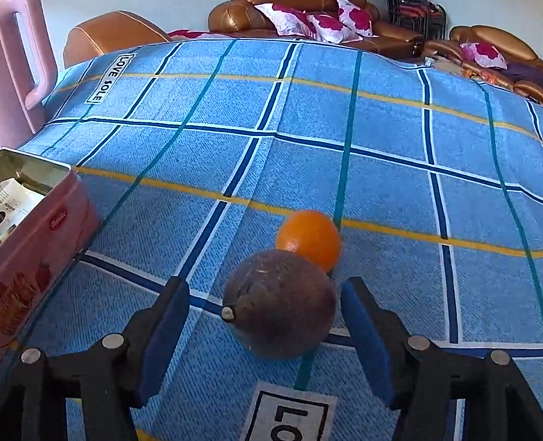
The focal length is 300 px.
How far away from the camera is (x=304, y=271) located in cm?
11.8

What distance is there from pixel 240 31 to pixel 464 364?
7.642 feet

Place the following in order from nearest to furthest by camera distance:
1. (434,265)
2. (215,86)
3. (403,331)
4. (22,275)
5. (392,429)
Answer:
(403,331) → (392,429) → (22,275) → (434,265) → (215,86)

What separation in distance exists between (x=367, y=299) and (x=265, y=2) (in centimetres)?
259.7

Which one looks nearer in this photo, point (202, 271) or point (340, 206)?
point (202, 271)

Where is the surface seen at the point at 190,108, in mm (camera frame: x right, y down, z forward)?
(-82, -113, 281)

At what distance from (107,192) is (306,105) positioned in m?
0.194

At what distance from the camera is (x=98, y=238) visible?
18.1cm

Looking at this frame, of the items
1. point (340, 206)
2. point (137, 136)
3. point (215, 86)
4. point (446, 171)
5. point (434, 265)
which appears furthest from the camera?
point (215, 86)

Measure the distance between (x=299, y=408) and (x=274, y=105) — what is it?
0.249m

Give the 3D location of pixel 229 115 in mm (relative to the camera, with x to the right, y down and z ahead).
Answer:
(-39, -99, 270)

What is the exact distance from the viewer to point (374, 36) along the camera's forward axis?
2.344m

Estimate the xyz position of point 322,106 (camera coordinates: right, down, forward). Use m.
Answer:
(0.048, -0.106, 0.264)

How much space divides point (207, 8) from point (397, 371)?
8.728 feet

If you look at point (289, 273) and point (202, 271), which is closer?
point (289, 273)

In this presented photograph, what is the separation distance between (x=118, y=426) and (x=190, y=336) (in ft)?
0.309

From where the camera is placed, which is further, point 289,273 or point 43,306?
point 43,306

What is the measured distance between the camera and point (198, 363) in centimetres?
12.8

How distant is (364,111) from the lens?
0.263 m

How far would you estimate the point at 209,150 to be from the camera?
0.802 feet

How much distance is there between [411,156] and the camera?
234mm

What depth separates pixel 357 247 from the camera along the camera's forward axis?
179mm

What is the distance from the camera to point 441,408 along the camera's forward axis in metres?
0.050
